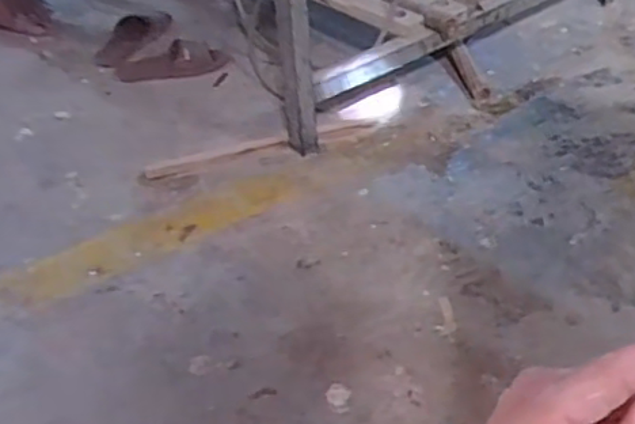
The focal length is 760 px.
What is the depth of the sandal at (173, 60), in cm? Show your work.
Opposite edges: (116, 67), (229, 57)
Real size ≈ 24.3 cm
Size in pixels = √((229 - 116)² + (67 - 57)²) = 113 px
Distance from the camera = focal length · real size / size in pixels = 760 · 24.3 / 113 = 163.4 cm
